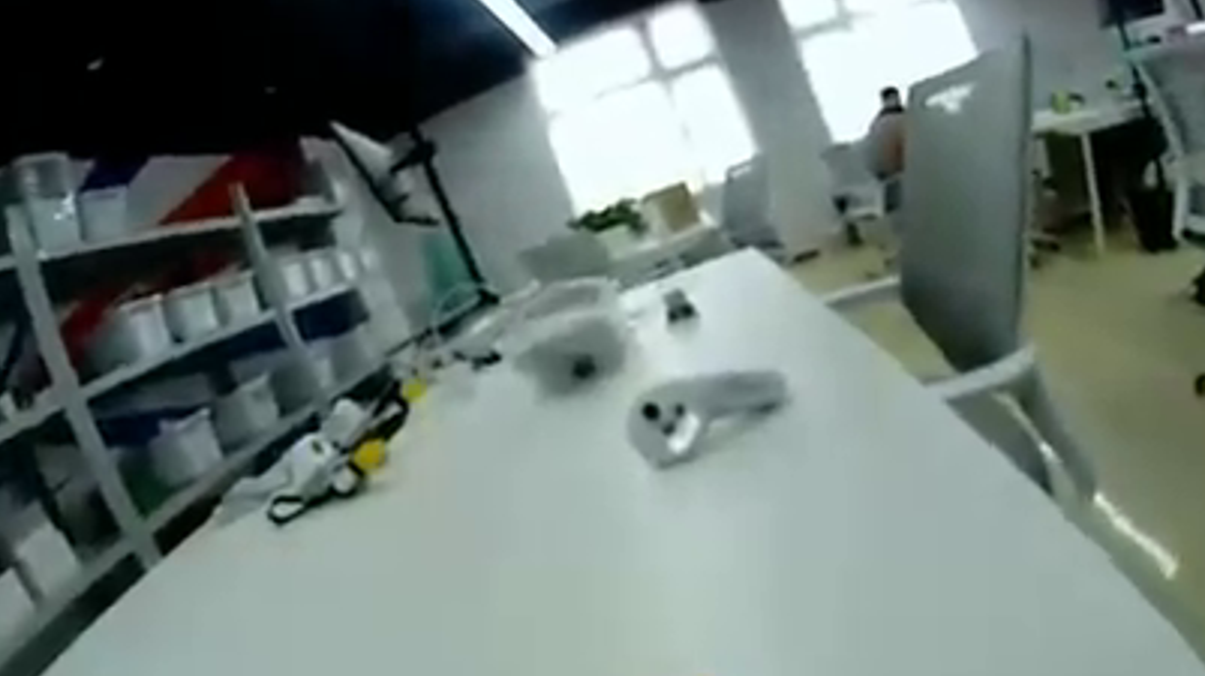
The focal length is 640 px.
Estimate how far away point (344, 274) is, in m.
3.723
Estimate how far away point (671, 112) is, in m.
5.105
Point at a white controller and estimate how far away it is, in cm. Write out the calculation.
Location: (671, 416)
Edge pixels: (629, 437), (786, 384)
Span in pixels = √((786 - 629)² + (437 - 384)²) = 166 px
Actual span ≈ 13.3 cm
Depth = focal length · actual span / span in pixels = 640 · 13.3 / 166 = 51.3 cm
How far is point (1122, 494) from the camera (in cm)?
135.7
